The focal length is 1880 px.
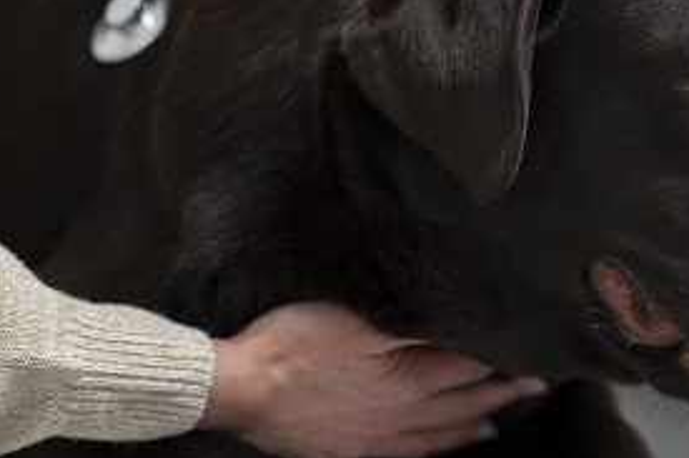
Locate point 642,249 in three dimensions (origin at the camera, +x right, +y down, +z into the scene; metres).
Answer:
(0.15, 0.01, 0.94)

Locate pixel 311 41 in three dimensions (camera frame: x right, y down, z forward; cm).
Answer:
(-2, -10, 105)

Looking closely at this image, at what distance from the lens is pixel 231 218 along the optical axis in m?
1.02

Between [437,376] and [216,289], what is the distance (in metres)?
0.14

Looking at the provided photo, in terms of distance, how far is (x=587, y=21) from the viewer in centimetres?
95

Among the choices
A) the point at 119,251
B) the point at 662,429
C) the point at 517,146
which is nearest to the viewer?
the point at 517,146

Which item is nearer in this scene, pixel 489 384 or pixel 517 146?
pixel 517 146

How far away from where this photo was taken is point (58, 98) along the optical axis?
120 centimetres

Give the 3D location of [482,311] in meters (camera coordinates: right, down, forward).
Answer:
(0.07, 0.04, 1.02)

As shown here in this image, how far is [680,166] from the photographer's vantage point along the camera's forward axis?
93 centimetres

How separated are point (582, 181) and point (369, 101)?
4.8 inches

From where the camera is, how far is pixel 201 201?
1.03 m

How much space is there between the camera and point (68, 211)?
1164 mm

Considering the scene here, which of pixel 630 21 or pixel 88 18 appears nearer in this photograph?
pixel 630 21

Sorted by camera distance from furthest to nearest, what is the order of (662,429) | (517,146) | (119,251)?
(662,429) → (119,251) → (517,146)

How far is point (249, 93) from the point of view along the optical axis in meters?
1.05

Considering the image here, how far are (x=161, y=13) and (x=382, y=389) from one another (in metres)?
0.29

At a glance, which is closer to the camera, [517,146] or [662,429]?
[517,146]

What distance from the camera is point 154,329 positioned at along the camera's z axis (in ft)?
3.05

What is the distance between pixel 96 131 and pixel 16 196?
8cm

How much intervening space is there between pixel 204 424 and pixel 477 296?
0.16 meters

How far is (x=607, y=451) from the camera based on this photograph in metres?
1.09

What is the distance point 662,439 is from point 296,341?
0.50 meters
